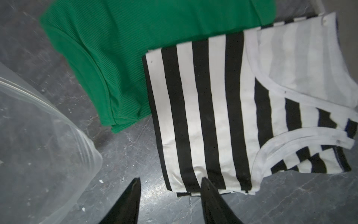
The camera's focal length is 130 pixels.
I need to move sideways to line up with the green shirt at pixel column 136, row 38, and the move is 0.054 m left.
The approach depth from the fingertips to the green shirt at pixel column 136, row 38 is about 0.133 m.
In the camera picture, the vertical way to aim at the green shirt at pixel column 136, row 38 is up.
